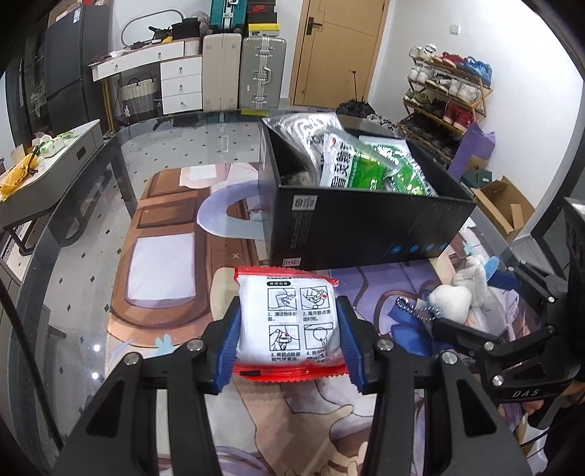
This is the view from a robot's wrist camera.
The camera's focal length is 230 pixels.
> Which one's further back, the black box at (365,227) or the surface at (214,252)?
I think the surface at (214,252).
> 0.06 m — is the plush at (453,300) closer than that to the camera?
No
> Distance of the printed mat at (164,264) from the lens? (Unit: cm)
15.2 cm.
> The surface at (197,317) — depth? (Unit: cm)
Depth: 13.0 cm.
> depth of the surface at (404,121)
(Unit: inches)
Roughly 62.3 in.
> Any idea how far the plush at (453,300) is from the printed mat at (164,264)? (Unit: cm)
I get 21.8 cm.
